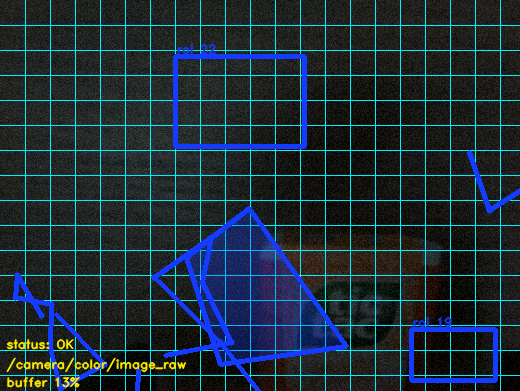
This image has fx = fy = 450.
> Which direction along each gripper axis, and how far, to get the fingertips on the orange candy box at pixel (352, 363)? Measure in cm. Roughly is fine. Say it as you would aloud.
right: one centimetre, up: one centimetre and back: one centimetre
